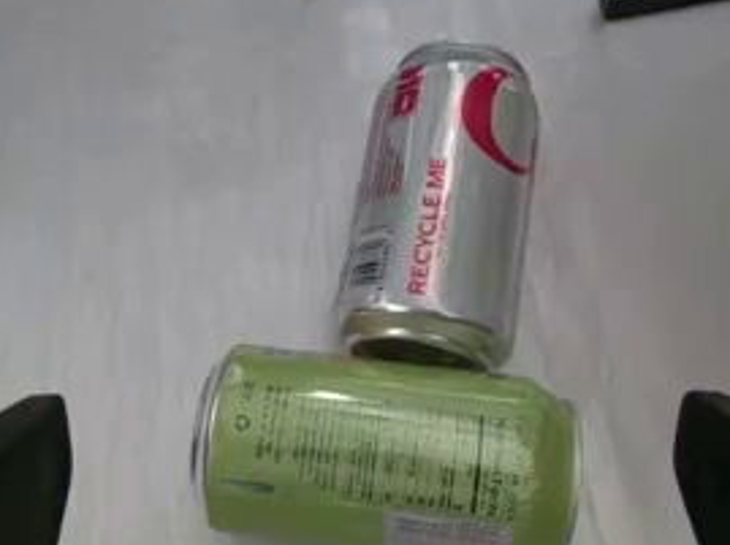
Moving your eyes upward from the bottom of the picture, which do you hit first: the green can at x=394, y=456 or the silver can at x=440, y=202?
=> the green can
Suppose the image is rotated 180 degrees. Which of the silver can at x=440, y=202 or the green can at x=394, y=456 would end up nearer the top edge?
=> the green can
